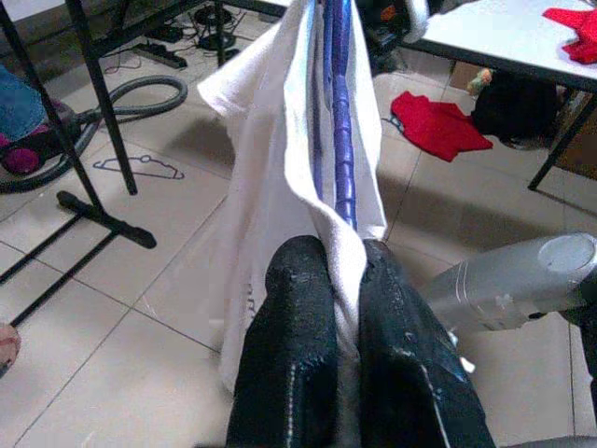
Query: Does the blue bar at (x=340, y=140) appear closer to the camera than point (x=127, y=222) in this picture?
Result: Yes.
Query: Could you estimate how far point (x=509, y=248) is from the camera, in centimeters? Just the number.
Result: 47.6
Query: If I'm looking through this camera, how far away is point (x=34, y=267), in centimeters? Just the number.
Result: 102.5
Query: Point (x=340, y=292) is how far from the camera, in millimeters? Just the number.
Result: 70
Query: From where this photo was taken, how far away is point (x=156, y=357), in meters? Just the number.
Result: 0.920
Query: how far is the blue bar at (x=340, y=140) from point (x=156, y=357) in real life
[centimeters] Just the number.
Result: 95.3
